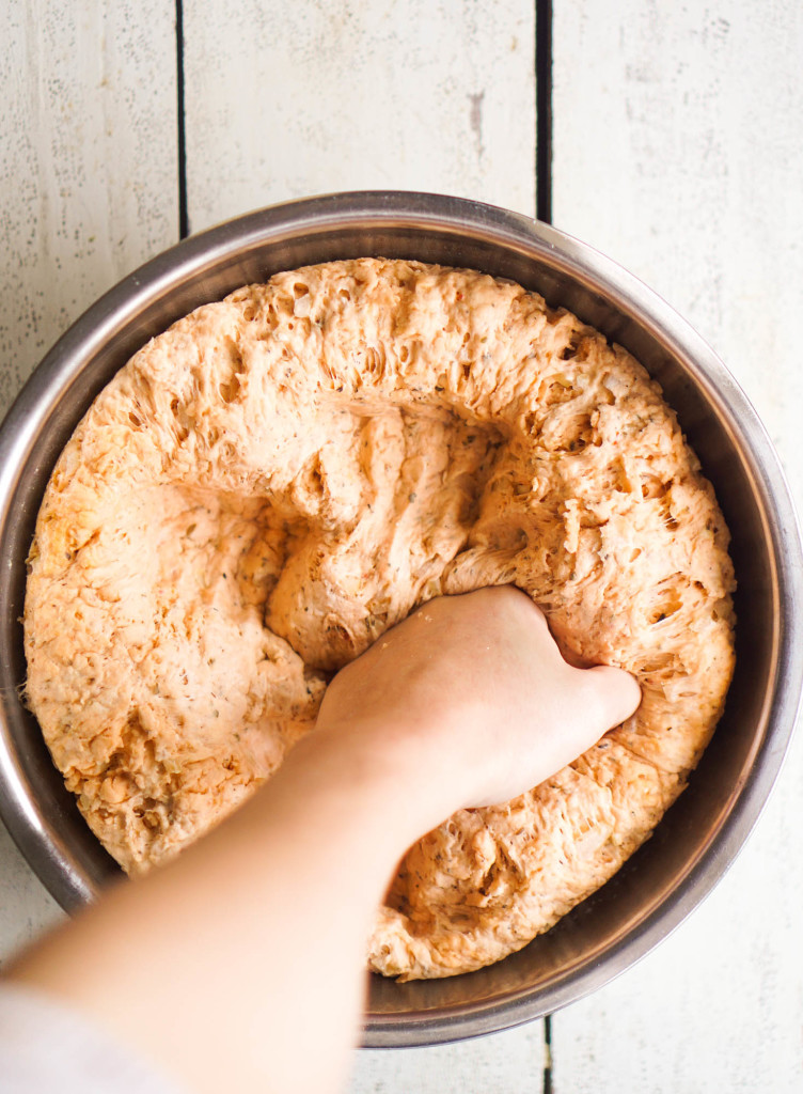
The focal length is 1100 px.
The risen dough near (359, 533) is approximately 22 cm in width.
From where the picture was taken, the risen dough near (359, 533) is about 36 cm away.
